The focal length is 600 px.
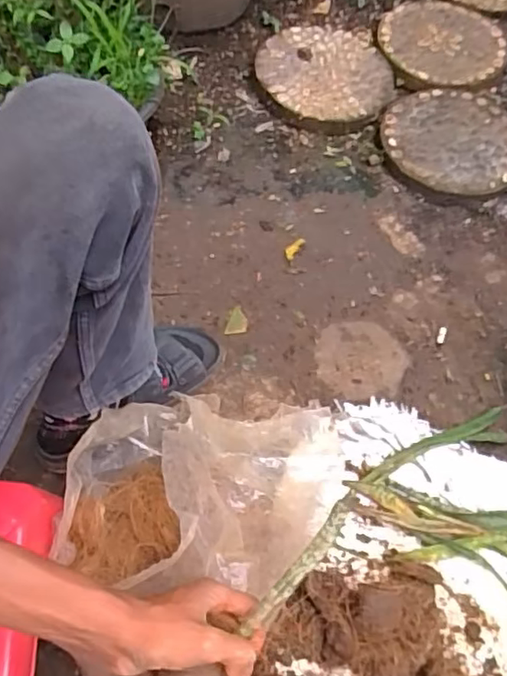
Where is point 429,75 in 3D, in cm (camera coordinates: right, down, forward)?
(30.8, -47.5, 113.4)

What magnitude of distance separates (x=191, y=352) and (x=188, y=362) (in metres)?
0.020

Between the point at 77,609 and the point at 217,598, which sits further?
the point at 217,598

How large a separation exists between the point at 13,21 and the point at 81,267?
545 mm

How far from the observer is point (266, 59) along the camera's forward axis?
1092 millimetres

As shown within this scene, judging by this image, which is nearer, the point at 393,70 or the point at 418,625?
the point at 418,625

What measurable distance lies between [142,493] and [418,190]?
2.236 feet

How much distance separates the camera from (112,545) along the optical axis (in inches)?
24.14

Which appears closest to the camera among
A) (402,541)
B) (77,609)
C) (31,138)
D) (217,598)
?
(31,138)

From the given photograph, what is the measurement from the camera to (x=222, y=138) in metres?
1.040

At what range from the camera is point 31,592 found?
39.8 cm

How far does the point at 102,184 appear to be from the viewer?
346mm

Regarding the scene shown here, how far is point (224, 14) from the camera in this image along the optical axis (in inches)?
43.82

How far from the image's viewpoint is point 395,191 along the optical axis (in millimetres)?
1030

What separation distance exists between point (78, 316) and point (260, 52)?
81.8cm

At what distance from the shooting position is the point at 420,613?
2.219ft

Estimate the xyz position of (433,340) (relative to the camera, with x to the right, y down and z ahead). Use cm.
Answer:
(25.2, 0.6, 90.0)

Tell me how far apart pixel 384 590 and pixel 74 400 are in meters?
0.394

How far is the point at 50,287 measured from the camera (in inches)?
14.19

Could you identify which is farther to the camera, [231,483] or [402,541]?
[402,541]

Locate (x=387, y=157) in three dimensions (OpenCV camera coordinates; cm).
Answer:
(21.7, -30.3, 104.5)

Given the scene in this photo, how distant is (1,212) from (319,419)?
1.690ft

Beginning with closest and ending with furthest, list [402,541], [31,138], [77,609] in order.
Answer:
1. [31,138]
2. [77,609]
3. [402,541]
